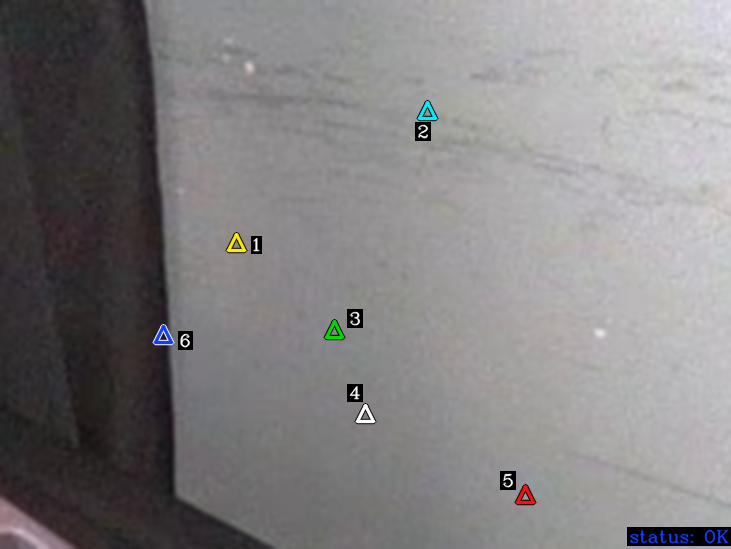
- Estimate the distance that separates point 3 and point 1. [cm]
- The distance is about 12.4 centimetres.
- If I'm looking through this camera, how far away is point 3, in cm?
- I'd say 89.9 centimetres.
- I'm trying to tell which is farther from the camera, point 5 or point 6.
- Point 6 is farther.
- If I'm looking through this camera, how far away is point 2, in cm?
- 80.2 centimetres from the camera.
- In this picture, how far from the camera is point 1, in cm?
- The camera is 95.4 centimetres from point 1.
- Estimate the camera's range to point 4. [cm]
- 89.9 centimetres from the camera.
